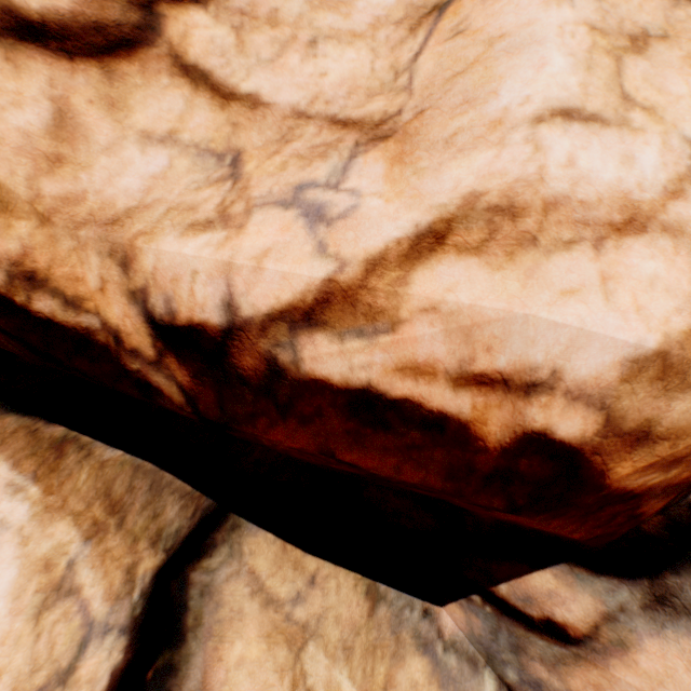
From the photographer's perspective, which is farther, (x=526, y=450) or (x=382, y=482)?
(x=382, y=482)

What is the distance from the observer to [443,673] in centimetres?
372

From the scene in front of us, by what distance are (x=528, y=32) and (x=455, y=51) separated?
0.58m

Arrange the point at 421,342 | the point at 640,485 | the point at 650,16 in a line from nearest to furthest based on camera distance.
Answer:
1. the point at 421,342
2. the point at 640,485
3. the point at 650,16

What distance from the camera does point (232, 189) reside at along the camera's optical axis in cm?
279

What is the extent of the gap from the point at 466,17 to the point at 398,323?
3037 millimetres

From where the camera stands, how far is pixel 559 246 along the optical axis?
2.08 meters

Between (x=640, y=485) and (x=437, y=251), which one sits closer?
(x=437, y=251)

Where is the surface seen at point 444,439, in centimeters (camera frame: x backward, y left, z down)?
(-240, -69, 66)

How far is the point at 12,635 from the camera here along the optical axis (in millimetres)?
2818

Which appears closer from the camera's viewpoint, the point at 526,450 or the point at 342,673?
the point at 526,450

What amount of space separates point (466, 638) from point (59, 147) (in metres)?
6.38

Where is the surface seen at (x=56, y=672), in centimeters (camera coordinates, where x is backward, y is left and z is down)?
(-285, 238, 269)

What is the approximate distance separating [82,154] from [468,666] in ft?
20.6

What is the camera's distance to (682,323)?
204 cm

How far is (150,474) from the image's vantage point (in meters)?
3.98

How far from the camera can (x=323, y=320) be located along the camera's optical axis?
232 cm

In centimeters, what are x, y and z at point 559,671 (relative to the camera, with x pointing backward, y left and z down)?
(-329, -204, 310)

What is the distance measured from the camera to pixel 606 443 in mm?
2221

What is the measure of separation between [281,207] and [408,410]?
1765mm

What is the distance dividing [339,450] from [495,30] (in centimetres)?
367

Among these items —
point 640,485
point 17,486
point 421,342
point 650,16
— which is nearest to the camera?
point 421,342

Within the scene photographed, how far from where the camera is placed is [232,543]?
4.25 m
